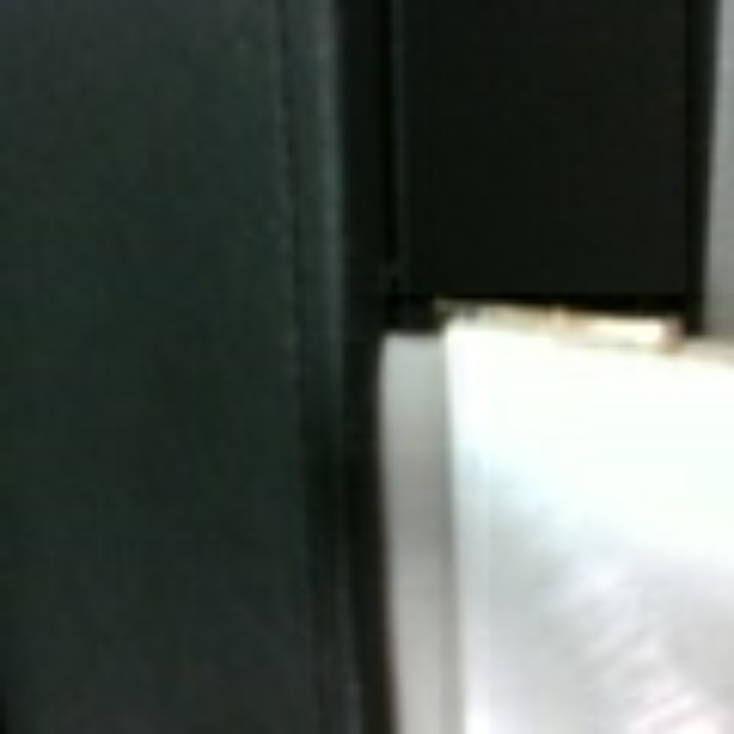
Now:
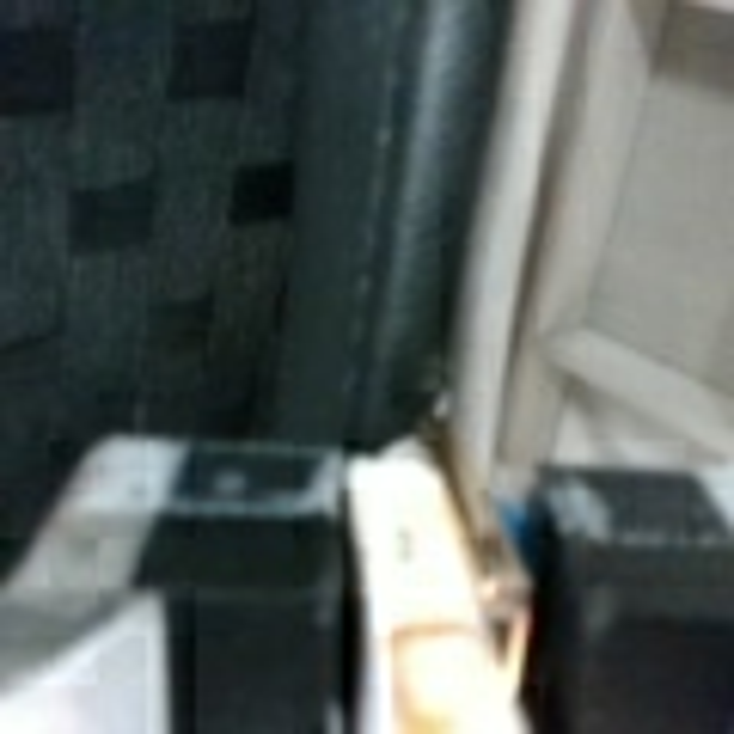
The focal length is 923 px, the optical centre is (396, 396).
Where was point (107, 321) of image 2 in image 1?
out of view
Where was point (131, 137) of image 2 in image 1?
out of view
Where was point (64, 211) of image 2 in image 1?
out of view
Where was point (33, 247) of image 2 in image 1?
out of view
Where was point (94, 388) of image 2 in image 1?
out of view
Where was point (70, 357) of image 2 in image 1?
out of view
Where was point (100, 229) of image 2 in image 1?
out of view
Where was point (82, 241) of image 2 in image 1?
out of view
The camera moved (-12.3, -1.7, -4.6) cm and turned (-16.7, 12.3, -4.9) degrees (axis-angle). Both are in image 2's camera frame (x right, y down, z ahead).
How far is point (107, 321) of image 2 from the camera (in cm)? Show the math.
In image 1: out of view, so can't triangulate
Depth ≈ 39.3 cm
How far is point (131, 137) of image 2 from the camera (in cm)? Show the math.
In image 1: out of view, so can't triangulate
Depth ≈ 35.0 cm
